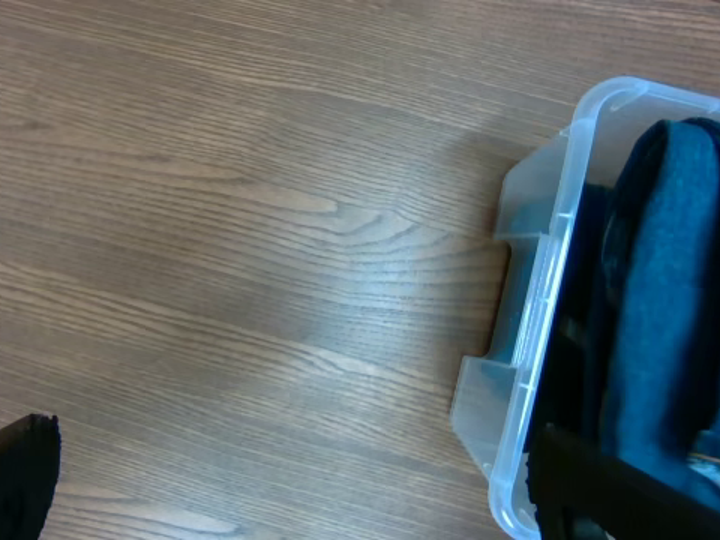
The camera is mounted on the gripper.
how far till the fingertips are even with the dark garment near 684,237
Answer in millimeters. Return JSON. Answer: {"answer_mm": 177}
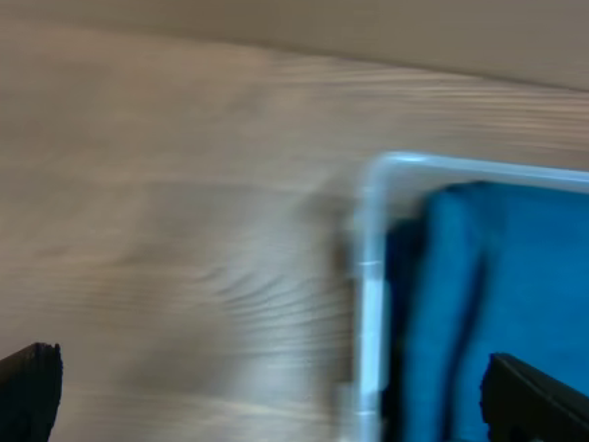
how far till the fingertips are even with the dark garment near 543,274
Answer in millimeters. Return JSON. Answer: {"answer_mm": 189}
